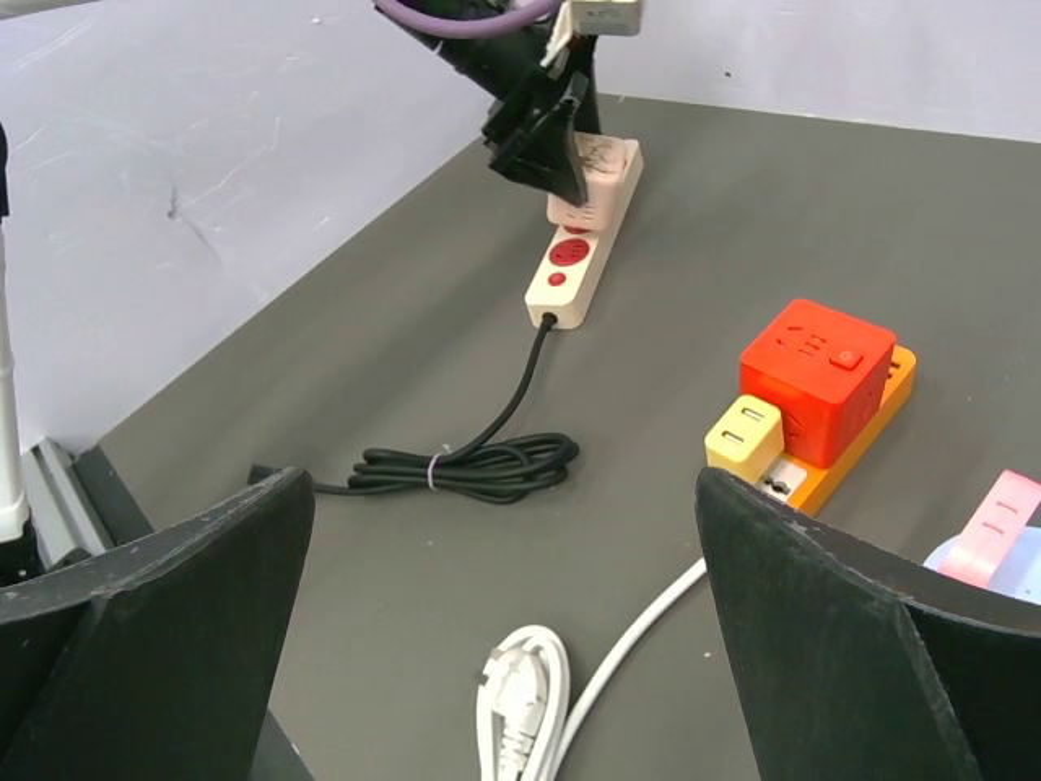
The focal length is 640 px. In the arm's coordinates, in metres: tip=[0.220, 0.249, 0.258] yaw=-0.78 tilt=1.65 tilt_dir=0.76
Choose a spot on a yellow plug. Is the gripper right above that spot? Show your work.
Yellow plug: pixel (745, 440)
Where the gripper would land: (651, 767)
Gap right in the image ≈ 0.080 m
Gap up in the image ≈ 0.128 m
Image right, in the arm's axes = (cos(yaw), sin(yaw)) = (cos(-0.78), sin(-0.78)) = (0.711, -0.703)
Image up, in the arm's axes = (-sin(yaw), cos(yaw)) = (0.703, 0.711)
Move = gap right × image right + gap up × image up = 0.080 × (0.711, -0.703) + 0.128 × (0.703, 0.711) = (0.147, 0.035) m
Target = tip + move = (0.220, 0.249) + (0.147, 0.035) = (0.367, 0.284) m
Distance to move = √(0.147² + 0.035²) = 0.151 m
Lined up (within 0.02 m)? 0.151 ≥ 0.02, so no
